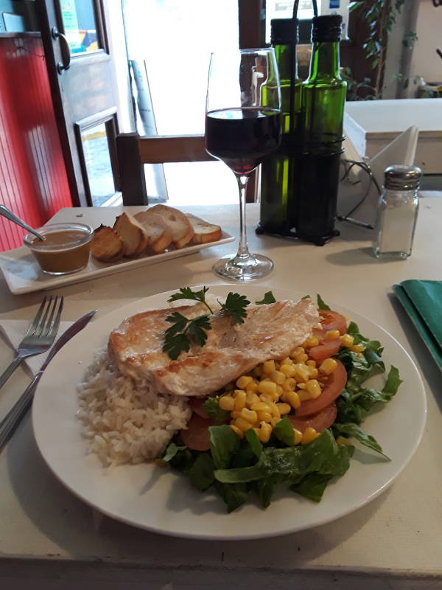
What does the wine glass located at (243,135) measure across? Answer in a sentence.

The width of the wine glass located at (243,135) is 7.4 centimeters.

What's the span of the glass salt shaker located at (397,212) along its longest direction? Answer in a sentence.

A ruler laid along the glass salt shaker located at (397,212) would read about 10.1 centimeters.

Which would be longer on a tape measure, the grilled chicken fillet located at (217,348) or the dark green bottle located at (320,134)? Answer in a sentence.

When the grilled chicken fillet located at (217,348) is compared to the dark green bottle located at (320,134), the one with the greater longest dimension is the dark green bottle.

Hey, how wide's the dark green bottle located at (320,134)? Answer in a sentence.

The real-world width of the dark green bottle located at (320,134) is close to 4.2 centimeters.

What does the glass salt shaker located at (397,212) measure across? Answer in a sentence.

The glass salt shaker located at (397,212) is roughly 4.3 centimeters across.

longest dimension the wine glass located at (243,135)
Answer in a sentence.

In real life, the wine glass located at (243,135) is about 23.1 centimeters long.

